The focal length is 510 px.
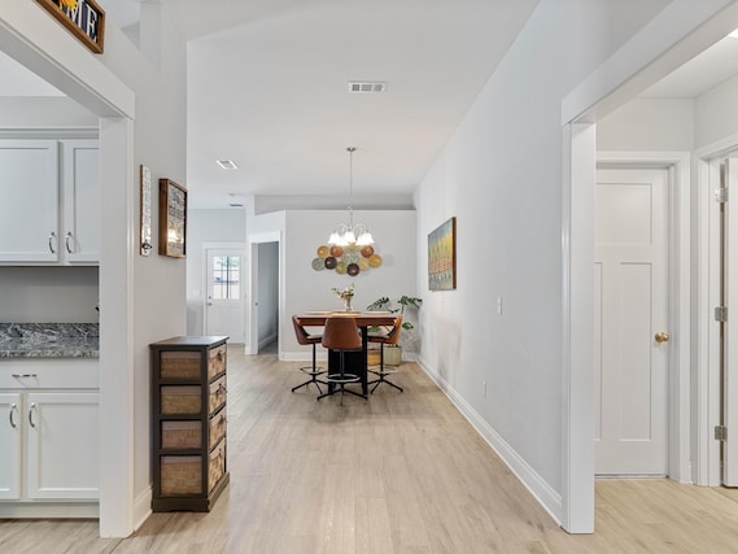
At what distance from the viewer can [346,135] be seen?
5459 mm

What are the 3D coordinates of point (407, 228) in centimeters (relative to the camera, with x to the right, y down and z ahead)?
(64, -79, 841)

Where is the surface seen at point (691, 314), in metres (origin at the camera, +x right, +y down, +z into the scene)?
(2.01, 0.23, 3.20)

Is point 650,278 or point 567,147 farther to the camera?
point 650,278

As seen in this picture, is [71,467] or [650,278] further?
[650,278]

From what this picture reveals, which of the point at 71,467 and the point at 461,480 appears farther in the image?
the point at 461,480

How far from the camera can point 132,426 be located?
249cm

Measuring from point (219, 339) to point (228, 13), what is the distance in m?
1.91

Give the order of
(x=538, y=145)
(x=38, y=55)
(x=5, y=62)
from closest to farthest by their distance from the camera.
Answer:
(x=38, y=55), (x=538, y=145), (x=5, y=62)

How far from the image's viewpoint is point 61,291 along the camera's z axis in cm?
298

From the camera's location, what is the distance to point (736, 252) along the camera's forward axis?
10.2 feet

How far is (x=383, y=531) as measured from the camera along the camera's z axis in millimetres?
2507

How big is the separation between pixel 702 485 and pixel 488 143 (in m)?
2.73

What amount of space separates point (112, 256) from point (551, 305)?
2238 mm

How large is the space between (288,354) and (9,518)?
5676 millimetres

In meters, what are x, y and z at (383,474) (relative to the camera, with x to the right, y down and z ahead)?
(0.09, 1.26, 3.28)

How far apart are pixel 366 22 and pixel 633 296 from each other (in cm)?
241

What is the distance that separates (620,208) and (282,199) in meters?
6.51

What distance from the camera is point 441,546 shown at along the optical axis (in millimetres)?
2355

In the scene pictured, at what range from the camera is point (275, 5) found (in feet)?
9.62

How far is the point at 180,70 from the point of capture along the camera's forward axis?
326 centimetres

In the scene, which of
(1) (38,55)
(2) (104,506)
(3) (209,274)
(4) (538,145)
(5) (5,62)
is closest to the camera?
(1) (38,55)

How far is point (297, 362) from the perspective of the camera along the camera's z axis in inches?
317
